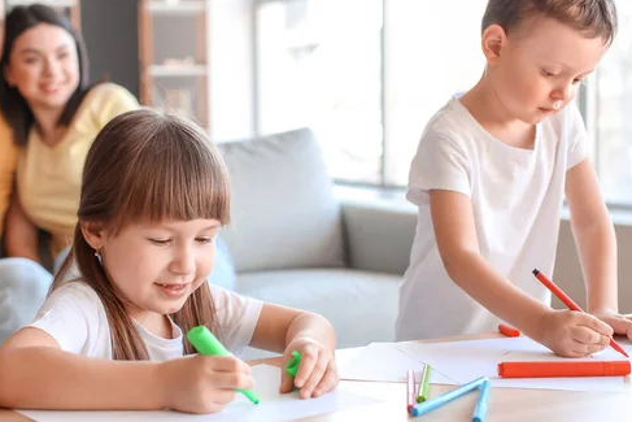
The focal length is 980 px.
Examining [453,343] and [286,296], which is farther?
[286,296]

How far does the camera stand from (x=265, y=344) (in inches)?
54.1

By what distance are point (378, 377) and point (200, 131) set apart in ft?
1.31

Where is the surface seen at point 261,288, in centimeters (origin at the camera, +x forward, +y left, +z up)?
(291, 16, -23)

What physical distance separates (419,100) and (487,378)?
12.2ft

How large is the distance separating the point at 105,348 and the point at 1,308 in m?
1.00

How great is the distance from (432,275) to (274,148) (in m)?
1.66

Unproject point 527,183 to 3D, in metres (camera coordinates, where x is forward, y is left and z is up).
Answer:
(1.72, -0.37, 0.05)

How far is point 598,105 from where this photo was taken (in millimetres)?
3449

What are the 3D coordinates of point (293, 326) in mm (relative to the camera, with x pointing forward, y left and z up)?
(1319, 30, -155)

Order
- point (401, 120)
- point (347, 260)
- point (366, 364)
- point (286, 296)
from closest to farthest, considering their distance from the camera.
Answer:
1. point (366, 364)
2. point (286, 296)
3. point (347, 260)
4. point (401, 120)

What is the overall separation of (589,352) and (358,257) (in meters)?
2.08

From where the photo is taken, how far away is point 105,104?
8.41 feet

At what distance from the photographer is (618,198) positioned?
11.2 ft

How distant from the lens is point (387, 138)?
191 inches

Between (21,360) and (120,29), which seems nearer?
(21,360)

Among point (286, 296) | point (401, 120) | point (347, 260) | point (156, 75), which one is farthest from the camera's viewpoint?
point (156, 75)

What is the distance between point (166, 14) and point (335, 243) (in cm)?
357

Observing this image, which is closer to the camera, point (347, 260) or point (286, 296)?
point (286, 296)

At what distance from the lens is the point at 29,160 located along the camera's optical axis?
2.50 m

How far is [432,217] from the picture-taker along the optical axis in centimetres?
158

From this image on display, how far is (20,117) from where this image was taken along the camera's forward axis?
99.9 inches

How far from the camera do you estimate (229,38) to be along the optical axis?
6022 millimetres
